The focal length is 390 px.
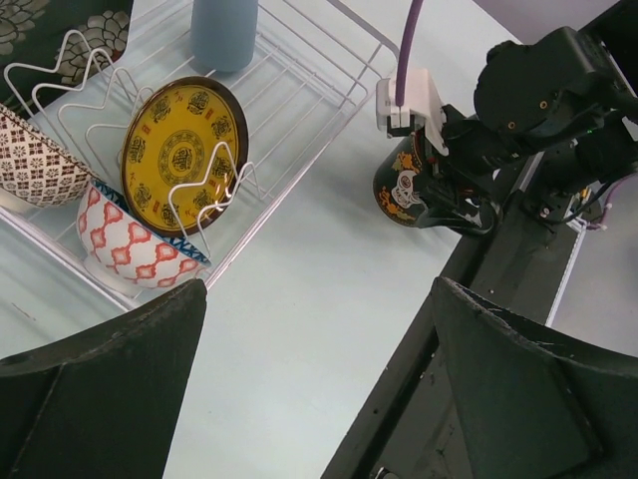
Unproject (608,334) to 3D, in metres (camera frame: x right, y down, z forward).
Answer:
(0.414, 0.133, 0.557)

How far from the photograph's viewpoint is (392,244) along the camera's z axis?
49.6 cm

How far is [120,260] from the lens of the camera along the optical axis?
0.938 ft

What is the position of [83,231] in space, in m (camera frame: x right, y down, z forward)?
(-0.177, -0.009, 0.286)

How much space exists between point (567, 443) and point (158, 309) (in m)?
0.10

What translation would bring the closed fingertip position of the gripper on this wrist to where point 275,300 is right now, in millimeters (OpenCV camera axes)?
(-49, 46, 275)

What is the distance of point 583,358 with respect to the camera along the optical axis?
0.07 m

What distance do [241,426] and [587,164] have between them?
567mm

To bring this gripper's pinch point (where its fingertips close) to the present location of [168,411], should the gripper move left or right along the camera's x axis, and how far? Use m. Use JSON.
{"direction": "left", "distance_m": 0.044}

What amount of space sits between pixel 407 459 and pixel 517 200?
40.2 cm

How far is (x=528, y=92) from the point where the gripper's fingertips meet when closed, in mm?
214

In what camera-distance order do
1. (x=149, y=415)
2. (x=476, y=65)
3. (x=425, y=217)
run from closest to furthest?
(x=149, y=415) → (x=425, y=217) → (x=476, y=65)

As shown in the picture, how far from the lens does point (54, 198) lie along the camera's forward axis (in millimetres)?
315

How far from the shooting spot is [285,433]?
38.3 cm

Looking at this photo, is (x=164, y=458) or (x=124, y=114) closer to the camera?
(x=164, y=458)

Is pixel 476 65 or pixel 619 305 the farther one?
pixel 476 65

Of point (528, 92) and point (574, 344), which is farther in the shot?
point (528, 92)

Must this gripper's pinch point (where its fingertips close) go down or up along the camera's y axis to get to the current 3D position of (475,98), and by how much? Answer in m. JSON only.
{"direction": "up", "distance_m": 0.123}

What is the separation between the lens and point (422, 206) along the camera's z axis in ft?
1.49

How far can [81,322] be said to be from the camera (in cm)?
35.7

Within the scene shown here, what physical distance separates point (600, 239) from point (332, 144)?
1.527 ft

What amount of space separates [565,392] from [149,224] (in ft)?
1.14

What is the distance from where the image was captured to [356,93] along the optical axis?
565 mm

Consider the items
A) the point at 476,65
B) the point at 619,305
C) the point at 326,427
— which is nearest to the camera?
the point at 326,427

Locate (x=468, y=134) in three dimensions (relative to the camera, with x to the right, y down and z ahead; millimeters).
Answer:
(130, -97, 347)

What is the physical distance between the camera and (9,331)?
1.108 ft

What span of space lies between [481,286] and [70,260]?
46.4 centimetres
